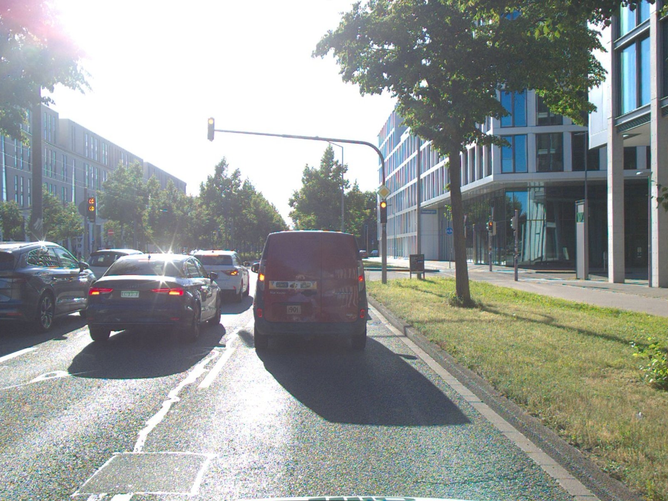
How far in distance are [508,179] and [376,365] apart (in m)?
46.2

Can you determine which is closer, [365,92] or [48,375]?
[48,375]

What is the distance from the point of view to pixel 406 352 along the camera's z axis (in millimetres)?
10332

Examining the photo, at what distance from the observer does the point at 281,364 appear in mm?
9108

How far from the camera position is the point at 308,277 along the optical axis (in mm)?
9957

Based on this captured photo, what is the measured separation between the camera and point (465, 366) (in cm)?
830

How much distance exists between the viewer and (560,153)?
5231 centimetres

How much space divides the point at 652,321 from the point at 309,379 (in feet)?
33.2

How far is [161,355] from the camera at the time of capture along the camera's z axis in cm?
979

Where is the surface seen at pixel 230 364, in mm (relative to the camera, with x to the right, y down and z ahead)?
(-1377, 1449, 8970)

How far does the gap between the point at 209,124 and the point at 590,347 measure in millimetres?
19405

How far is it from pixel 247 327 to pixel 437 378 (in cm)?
584

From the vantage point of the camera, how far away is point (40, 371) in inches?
336

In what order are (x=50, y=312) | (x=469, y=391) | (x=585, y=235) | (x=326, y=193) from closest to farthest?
1. (x=469, y=391)
2. (x=50, y=312)
3. (x=585, y=235)
4. (x=326, y=193)

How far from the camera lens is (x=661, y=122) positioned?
2826cm

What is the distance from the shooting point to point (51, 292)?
41.1 feet

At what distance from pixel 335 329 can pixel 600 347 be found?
3.85 meters

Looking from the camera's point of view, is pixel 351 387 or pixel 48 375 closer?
pixel 351 387

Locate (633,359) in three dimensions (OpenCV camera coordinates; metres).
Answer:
(3.94, 1.37, 8.93)

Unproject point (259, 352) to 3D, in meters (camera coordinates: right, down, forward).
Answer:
(-1.12, 1.46, 10.07)

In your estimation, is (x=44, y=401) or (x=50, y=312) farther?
(x=50, y=312)

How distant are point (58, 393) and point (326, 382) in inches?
115

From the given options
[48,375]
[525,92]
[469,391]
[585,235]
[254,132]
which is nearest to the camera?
[469,391]
